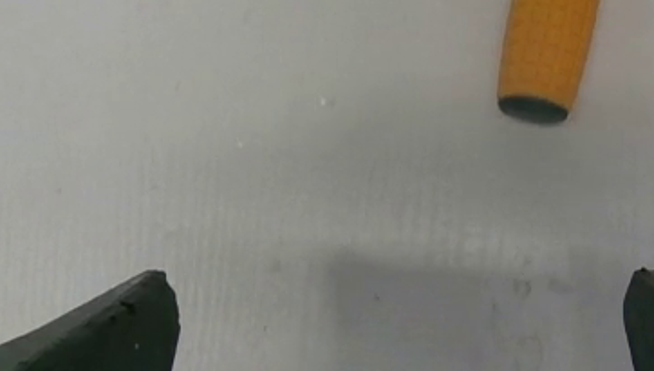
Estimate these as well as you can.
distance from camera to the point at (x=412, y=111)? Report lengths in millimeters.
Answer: 218 mm
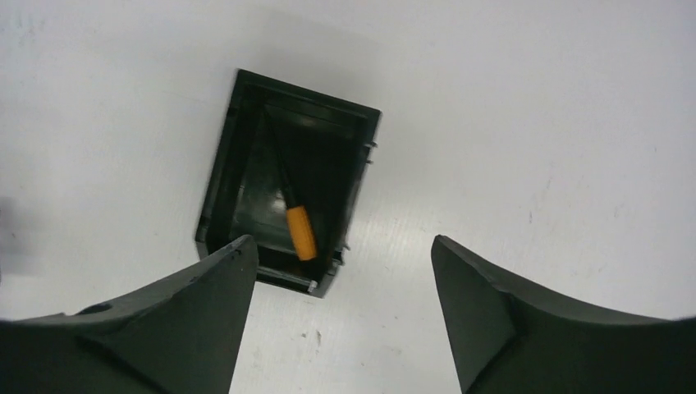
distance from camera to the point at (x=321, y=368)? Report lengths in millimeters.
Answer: 381 mm
